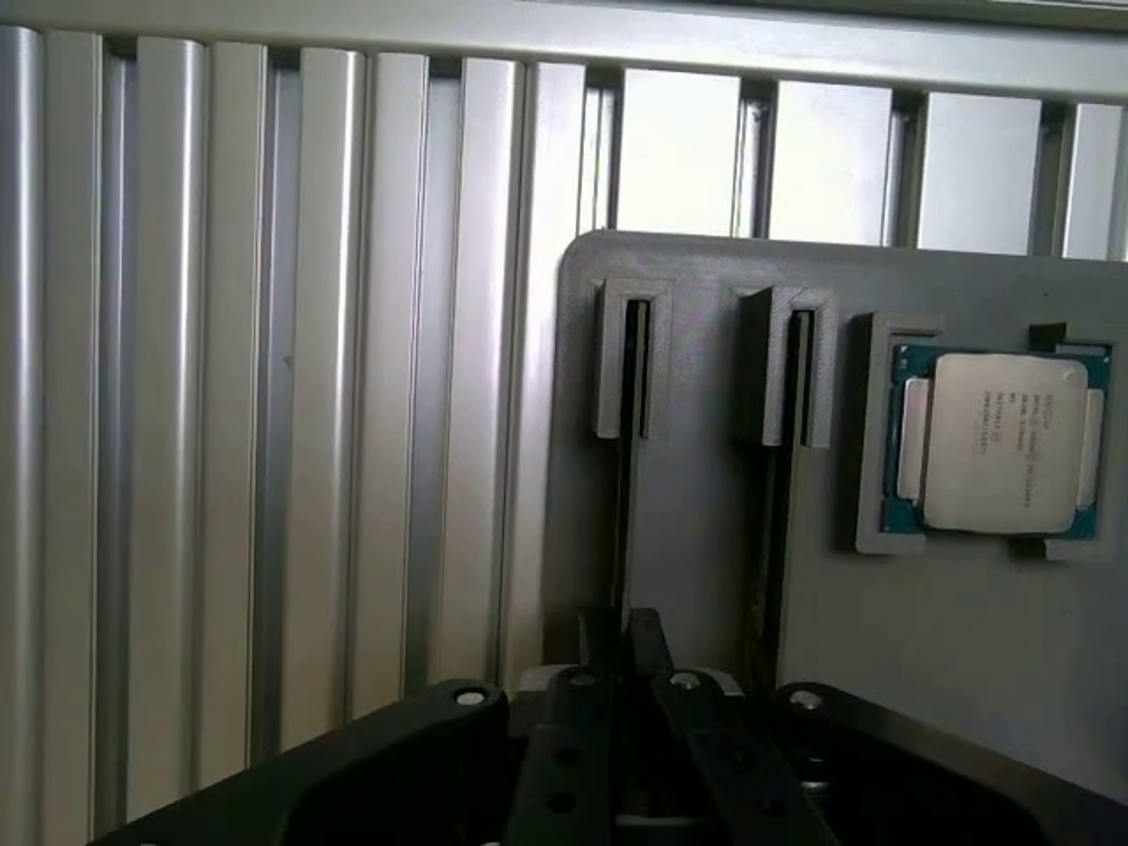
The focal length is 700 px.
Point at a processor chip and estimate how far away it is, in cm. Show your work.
Location: (1005, 448)
Endpoints: (996, 532), (1013, 355)
Span in pixels = sqrt((1013 - 996)**2 + (532 - 355)**2) = 178 px
Real span ~ 4.2 cm
Distance = focal length * real span / span in pixels = 700 * 4.2 / 178 = 16.5 cm
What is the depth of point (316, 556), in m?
0.179
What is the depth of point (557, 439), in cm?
17.7
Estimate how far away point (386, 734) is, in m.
0.091
